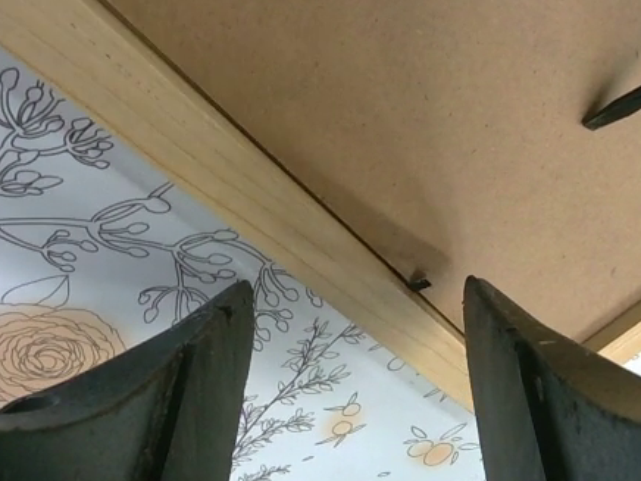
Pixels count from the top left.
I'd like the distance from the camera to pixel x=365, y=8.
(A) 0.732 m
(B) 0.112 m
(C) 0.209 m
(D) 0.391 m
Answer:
(B)
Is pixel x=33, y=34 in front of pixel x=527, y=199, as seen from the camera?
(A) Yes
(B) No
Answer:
(A)
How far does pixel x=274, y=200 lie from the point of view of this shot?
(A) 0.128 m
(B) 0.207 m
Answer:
(A)
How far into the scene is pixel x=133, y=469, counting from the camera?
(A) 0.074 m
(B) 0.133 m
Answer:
(A)
